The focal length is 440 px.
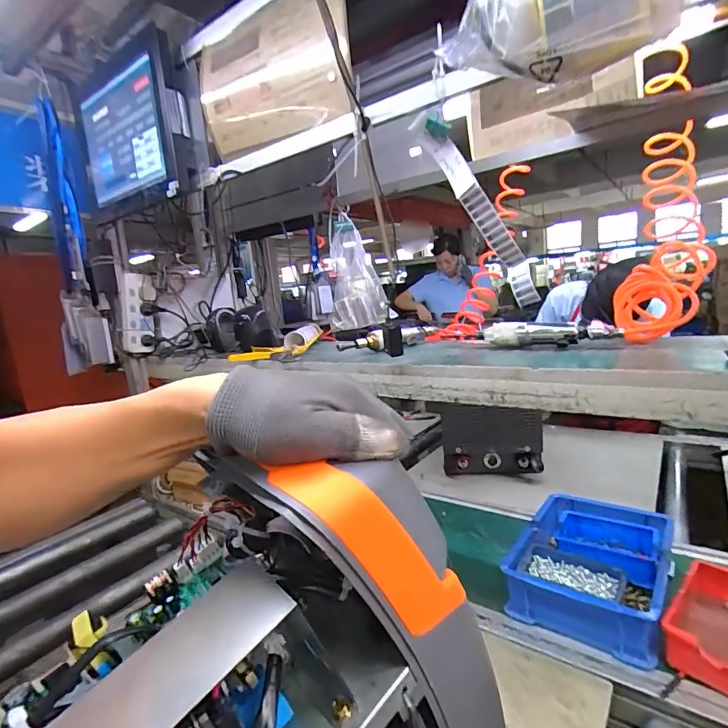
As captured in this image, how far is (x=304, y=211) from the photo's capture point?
1240 mm

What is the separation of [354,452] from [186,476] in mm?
1062

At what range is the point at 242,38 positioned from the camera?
0.73 metres

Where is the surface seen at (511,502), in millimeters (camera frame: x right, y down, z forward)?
(363, 341, 1071)

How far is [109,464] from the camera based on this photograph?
25.9 centimetres

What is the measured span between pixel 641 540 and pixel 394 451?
0.71 metres

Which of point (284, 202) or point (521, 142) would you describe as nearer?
point (521, 142)

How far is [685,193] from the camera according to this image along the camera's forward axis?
0.94 metres

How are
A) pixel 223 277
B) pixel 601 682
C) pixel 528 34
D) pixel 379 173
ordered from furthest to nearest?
pixel 223 277 > pixel 379 173 > pixel 601 682 > pixel 528 34

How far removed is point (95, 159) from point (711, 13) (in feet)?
4.76

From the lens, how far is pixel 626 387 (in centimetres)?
53.5

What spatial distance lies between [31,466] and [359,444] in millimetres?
194

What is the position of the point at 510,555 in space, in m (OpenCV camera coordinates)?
(0.240, 0.314, 0.713)

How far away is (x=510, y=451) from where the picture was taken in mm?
1179

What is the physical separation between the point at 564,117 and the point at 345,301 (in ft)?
2.04

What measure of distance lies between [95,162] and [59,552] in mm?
953

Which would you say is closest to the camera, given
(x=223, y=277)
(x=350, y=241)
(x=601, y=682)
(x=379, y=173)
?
(x=601, y=682)

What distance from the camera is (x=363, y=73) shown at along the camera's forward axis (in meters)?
1.10

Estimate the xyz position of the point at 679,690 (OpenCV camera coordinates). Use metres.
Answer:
(0.391, 0.405, 0.540)

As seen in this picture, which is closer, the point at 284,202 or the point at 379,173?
the point at 379,173

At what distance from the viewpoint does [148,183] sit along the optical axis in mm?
844

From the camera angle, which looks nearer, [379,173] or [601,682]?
[601,682]

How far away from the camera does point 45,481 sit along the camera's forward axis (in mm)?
255
